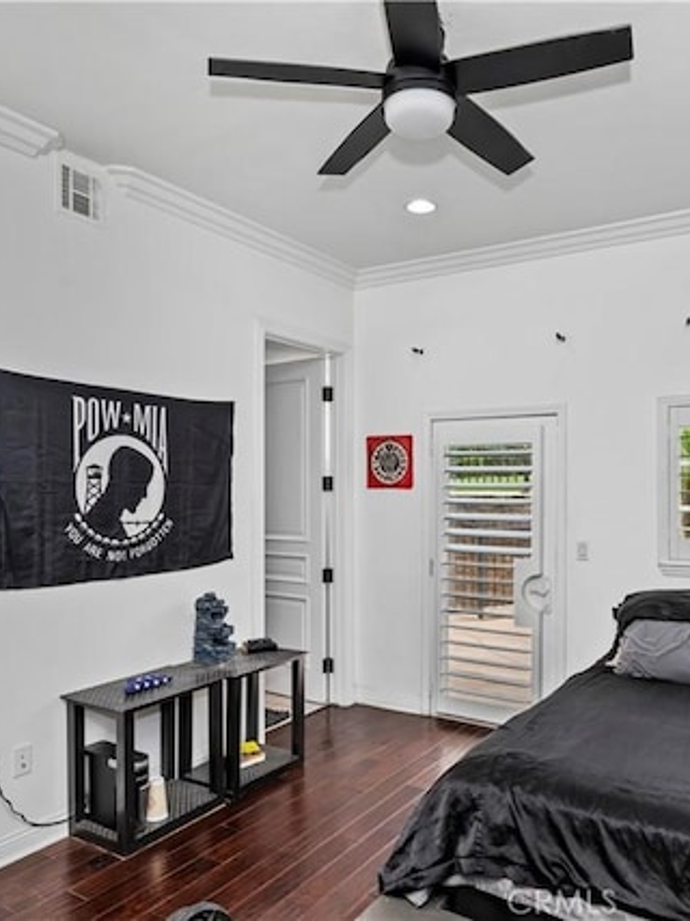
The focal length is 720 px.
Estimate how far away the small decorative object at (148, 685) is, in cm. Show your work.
Edges: (124, 690), (172, 676)
Actual span ≈ 22.4 cm
Apparent span = √((172 − 124)² + (690 − 676)²) = 50 px
Distance = focal length × actual span ÷ apparent span = 720 × 22.4 ÷ 50 = 322.6 cm
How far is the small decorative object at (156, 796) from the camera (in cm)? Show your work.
Edges: (157, 775), (156, 823)
Actual span ≈ 21.0 cm
Apparent span = √((157 − 156)² + (823 − 775)²) = 48 px
Distance = focal length × actual span ÷ apparent span = 720 × 21.0 ÷ 48 = 315.0 cm
